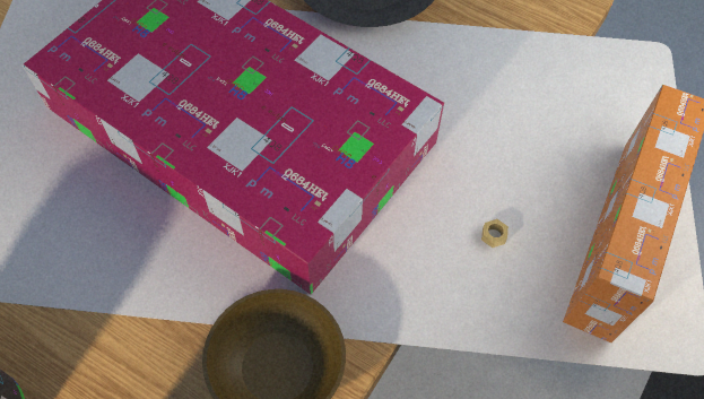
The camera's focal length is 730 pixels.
The Euclidean distance from the bowl at (274, 358) to the box at (639, 216) measures 28.1 centimetres.
The Euclidean distance from the nut at (490, 239) to the surface at (644, 306) measures 13.4 centimetres.
The Euclidean distance from the surface at (192, 112) to the surface at (557, 193) measures 31.0 centimetres.
The Euclidean distance from the surface at (338, 111) to the surface at (691, 45) measures 117.9 centimetres.
The Euclidean distance from the surface at (373, 64) to the surface at (634, 271) measures 26.3 centimetres.
